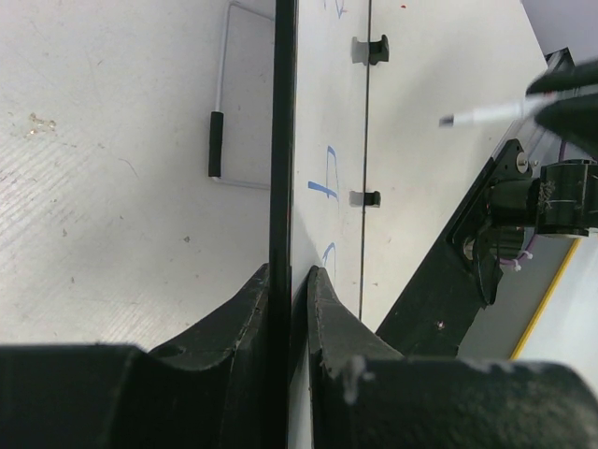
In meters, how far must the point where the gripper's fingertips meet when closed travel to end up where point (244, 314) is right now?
0.053

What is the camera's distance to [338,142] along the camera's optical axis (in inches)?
7.57

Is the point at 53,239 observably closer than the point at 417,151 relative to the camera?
Yes

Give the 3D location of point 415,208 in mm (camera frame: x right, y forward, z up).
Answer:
(135, 465, 19)

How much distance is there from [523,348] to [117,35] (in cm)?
64.5

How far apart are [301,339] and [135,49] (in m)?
0.273

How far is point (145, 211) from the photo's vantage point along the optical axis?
30.7cm

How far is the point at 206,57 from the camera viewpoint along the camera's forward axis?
330 millimetres

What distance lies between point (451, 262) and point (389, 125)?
191 millimetres

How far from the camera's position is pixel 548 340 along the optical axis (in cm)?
62.5

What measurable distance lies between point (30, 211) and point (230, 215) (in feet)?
0.466

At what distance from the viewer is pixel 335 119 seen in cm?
18.2

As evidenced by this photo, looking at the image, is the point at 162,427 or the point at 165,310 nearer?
the point at 162,427

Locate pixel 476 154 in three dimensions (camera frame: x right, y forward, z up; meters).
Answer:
(0.232, 0.525, 0.091)

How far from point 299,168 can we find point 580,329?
75.7 cm

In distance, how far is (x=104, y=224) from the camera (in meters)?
0.293

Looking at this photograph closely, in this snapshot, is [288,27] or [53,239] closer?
[288,27]

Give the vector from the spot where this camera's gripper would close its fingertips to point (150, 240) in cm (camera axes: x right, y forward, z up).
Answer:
(-11.0, 16.1, 0.6)

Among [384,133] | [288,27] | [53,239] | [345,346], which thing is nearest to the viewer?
[345,346]

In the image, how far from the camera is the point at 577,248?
0.676m

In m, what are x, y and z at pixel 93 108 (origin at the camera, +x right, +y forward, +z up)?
(-0.145, 0.287, 0.082)

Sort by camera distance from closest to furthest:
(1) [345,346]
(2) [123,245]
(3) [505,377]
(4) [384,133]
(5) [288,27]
(3) [505,377] → (1) [345,346] → (5) [288,27] → (2) [123,245] → (4) [384,133]

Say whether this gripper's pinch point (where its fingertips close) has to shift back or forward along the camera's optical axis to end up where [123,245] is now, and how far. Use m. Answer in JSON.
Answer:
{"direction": "forward", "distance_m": 0.151}

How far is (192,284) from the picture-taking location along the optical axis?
329 mm

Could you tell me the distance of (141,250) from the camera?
30.6cm

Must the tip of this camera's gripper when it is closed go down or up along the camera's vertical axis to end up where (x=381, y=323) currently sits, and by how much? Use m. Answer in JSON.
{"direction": "down", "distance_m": 0.089}

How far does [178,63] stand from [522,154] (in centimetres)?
48.4
